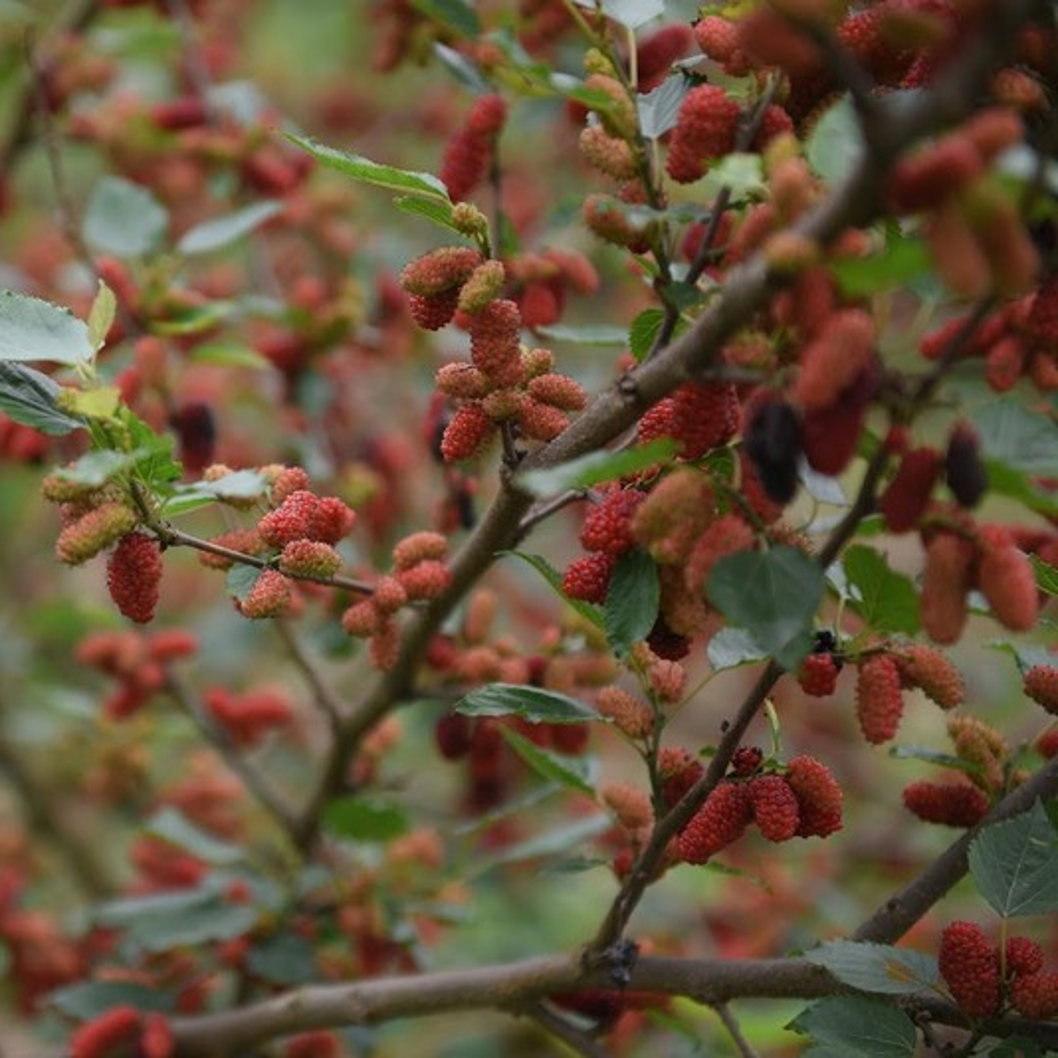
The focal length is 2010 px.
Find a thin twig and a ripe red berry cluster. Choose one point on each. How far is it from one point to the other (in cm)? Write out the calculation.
Thin twig: at (248, 559), depth ~ 54.1 cm
Ripe red berry cluster: at (765, 807), depth ~ 52.8 cm
Offset across the image ~ 15.0 cm
Depth offset = 54.1 - 52.8 = 1.3 cm
Total distance = sqrt(offset across the image**2 + depth offset**2) = sqrt(15.0**2 + 1.3**2) = 15.1 cm
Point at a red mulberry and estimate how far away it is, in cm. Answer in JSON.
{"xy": [969, 969], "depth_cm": 53.6}
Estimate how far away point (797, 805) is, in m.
0.535
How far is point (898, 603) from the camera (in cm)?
50.1
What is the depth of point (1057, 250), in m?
0.488
